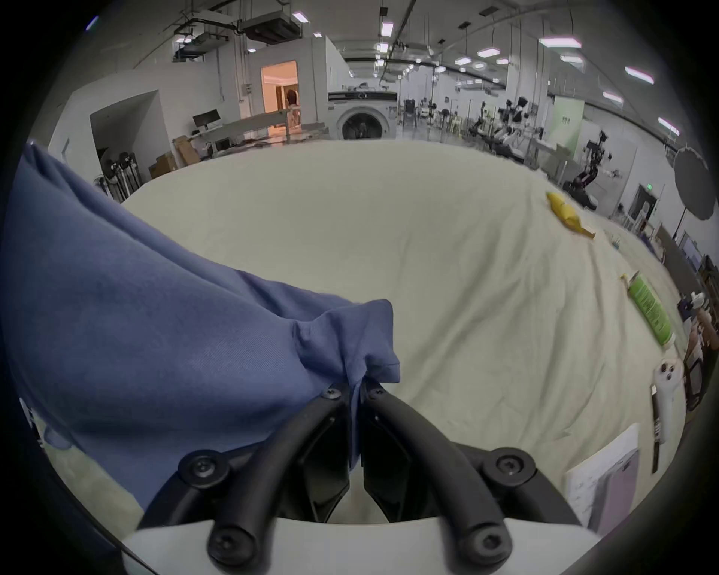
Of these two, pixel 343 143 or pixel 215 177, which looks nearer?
pixel 215 177

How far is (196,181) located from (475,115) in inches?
336.48

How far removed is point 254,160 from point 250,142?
20.129 ft

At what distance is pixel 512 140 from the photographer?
290.6 cm

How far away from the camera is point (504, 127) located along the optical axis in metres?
3.14

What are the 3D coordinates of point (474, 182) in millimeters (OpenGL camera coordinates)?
(241, 222, -370)

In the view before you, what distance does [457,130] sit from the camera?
574.3 centimetres

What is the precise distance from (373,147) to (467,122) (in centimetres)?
816.5

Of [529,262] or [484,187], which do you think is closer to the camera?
[529,262]

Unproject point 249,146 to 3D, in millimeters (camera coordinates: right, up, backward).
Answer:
(-2921, 3756, -4321)

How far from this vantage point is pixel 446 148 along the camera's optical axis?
60.5 centimetres

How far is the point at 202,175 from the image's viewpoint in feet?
1.66

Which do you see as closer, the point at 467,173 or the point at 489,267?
the point at 489,267

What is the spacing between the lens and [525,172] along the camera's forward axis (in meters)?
0.56

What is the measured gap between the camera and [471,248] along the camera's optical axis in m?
0.22

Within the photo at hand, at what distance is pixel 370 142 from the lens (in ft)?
2.00

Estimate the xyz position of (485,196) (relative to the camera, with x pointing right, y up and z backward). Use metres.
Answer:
(0.232, 0.169, -0.325)

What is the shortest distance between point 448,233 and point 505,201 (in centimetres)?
21.1

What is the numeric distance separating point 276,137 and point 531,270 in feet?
21.53

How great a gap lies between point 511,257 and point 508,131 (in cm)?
510.2

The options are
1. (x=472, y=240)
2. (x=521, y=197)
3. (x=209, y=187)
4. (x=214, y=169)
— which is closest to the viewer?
(x=472, y=240)

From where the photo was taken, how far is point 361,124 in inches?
61.87

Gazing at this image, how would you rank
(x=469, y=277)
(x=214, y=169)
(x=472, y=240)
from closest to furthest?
(x=469, y=277) < (x=472, y=240) < (x=214, y=169)
